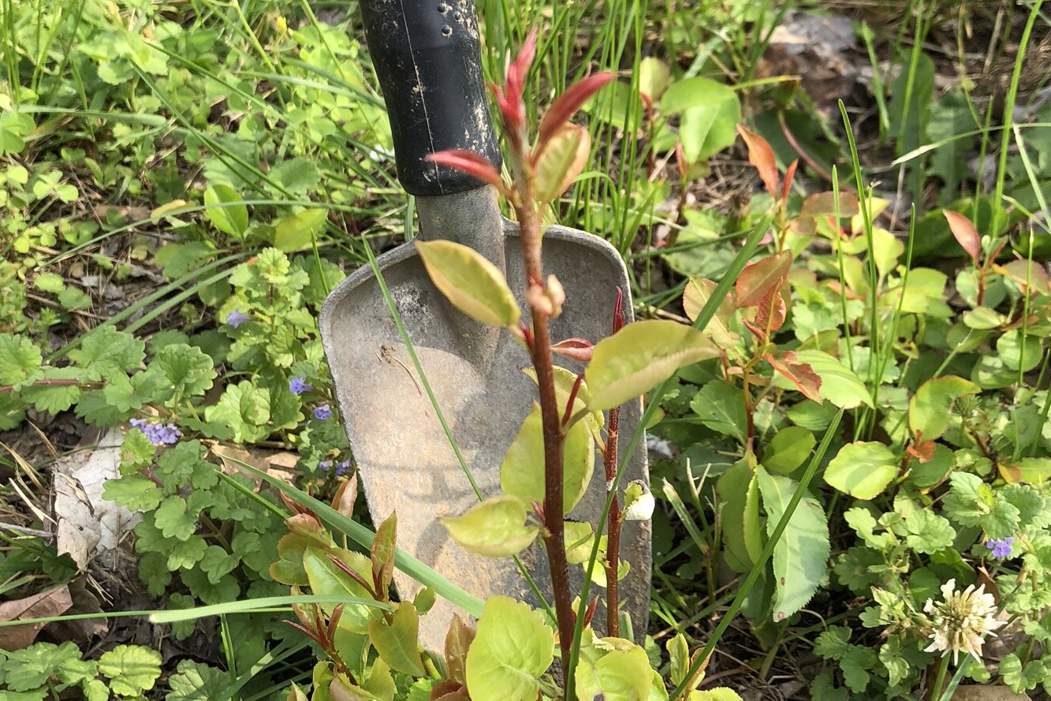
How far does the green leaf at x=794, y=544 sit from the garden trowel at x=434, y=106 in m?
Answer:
0.146
